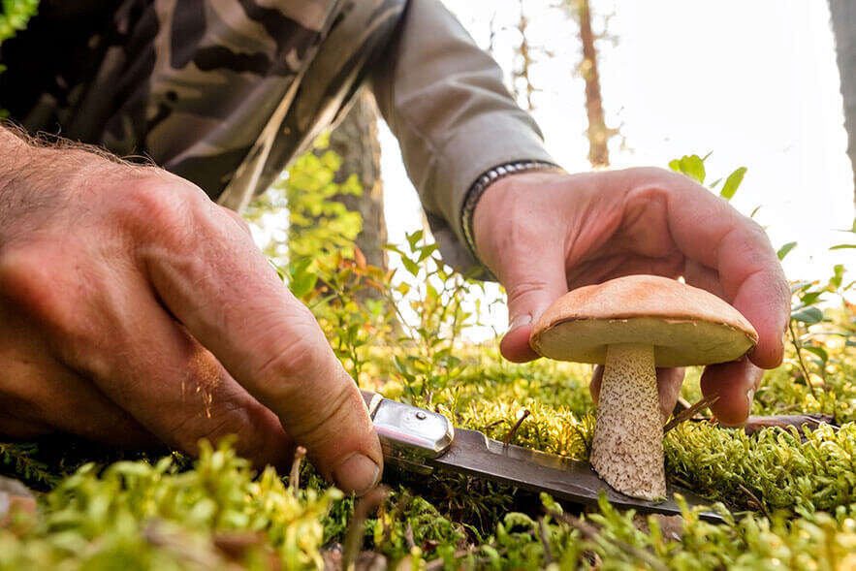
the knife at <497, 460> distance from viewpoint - 19.4 centimetres
